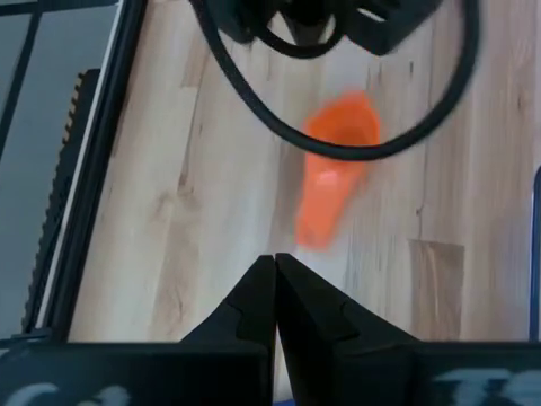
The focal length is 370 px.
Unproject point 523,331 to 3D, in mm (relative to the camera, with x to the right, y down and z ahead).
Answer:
(186, 94, 282)

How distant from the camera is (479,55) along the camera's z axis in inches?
13.24

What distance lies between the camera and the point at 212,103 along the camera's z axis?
39.3 cm

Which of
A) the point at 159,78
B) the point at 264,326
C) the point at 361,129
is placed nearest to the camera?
the point at 264,326

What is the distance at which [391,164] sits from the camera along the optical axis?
33.3 cm

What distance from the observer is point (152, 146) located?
39.9 centimetres

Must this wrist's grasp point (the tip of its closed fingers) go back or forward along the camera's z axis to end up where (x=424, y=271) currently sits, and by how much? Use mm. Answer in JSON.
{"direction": "forward", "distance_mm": 197}

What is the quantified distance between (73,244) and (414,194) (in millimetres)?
345

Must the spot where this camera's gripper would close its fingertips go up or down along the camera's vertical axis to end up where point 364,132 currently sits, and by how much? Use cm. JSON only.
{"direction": "up", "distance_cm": 8.5}

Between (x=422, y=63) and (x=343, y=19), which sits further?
(x=422, y=63)

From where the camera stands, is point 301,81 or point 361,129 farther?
point 301,81

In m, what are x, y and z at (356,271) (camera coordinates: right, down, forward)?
(0.073, 0.059, 0.319)

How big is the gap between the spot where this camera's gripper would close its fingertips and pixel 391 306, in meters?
0.229

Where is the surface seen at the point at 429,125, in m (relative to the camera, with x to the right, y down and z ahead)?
(0.139, -0.068, 0.332)

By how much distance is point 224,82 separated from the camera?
39.5cm

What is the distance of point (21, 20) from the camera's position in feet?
5.921

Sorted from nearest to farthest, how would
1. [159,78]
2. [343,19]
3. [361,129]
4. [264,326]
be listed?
1. [264,326]
2. [343,19]
3. [361,129]
4. [159,78]

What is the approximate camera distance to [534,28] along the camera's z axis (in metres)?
0.331

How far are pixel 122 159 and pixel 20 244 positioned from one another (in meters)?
1.439

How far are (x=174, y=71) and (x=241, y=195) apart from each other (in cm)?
17.6

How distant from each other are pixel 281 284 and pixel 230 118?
0.319 m

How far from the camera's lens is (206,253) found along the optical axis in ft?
1.163

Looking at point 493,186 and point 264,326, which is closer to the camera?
point 264,326

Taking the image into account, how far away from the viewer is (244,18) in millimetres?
213

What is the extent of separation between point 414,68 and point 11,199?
1.785 m

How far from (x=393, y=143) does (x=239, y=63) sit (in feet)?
0.604

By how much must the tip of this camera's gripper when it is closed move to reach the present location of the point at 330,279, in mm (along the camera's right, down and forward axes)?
(51, 46, 213)
